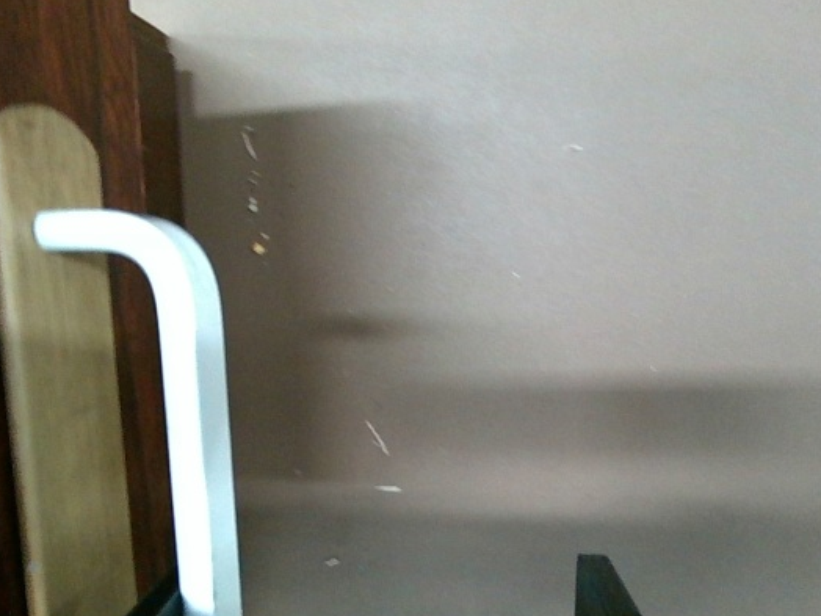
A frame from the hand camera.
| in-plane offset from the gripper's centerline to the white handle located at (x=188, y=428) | 3.8 cm left / 4.9 cm up. |
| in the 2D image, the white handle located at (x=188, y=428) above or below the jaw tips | Above. |
